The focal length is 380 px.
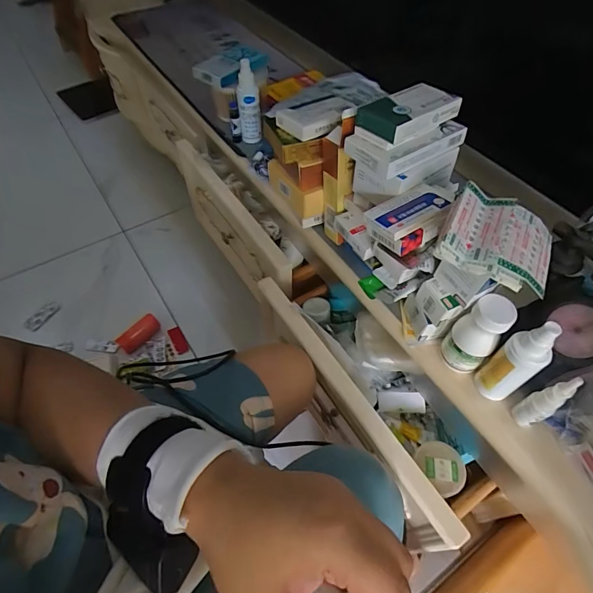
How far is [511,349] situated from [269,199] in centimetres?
46.6

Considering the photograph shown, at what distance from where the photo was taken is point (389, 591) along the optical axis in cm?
18.8

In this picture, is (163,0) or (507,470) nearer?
(507,470)

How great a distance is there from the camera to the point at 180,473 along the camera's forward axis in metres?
0.235

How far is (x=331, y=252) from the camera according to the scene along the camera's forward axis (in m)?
0.594

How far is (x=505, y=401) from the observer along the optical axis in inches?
17.49

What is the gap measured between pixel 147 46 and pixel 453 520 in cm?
122.0

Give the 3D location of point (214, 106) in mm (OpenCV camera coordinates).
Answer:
(-161, -373, 754)

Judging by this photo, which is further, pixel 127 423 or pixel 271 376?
pixel 271 376

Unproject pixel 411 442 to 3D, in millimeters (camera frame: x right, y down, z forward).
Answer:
(163, 207, 545)

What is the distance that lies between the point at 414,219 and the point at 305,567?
0.327 m

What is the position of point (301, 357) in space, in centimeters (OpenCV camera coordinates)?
(0.7, 7.7, 48.5)

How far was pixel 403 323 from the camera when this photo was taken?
505 mm

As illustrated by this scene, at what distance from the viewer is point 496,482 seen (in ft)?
1.591

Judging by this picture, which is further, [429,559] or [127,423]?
[429,559]

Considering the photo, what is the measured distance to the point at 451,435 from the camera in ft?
1.740

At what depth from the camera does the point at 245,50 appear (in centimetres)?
77.3

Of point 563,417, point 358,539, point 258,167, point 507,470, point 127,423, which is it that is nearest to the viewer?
point 358,539

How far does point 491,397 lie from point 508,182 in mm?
377

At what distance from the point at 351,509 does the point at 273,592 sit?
0.184ft

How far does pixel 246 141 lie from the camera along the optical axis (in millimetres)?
731

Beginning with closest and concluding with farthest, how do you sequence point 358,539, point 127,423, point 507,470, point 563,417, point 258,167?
1. point 358,539
2. point 127,423
3. point 563,417
4. point 507,470
5. point 258,167

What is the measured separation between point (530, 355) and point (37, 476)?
16.52 inches
